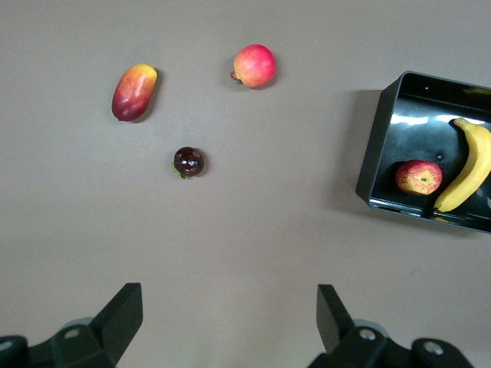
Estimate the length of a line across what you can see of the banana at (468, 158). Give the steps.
Actual span ≈ 16.1 cm
Opposite edges: (458, 206), (476, 125)
Span in pixels = √((476 − 458)² + (206 − 125)²) = 83 px
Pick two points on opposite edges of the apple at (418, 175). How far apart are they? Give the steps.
Actual span ≈ 6.5 cm
Opposite edges: (418, 160), (418, 195)
Span in pixels = 195 − 160 = 35 px
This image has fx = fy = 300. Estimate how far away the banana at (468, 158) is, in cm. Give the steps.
Depth = focal length × actual span / span in pixels = 300 × 16.1 / 83 = 58.2 cm
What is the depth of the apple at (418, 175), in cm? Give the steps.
Depth = focal length × actual span / span in pixels = 300 × 6.5 / 35 = 55.7 cm
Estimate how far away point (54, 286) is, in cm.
68.2
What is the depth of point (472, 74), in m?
0.589
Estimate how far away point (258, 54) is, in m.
0.532
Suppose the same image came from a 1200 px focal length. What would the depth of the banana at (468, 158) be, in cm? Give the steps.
Depth = focal length × actual span / span in pixels = 1200 × 16.1 / 83 = 232.8 cm
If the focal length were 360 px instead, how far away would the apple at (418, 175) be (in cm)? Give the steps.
Depth = focal length × actual span / span in pixels = 360 × 6.5 / 35 = 66.9 cm
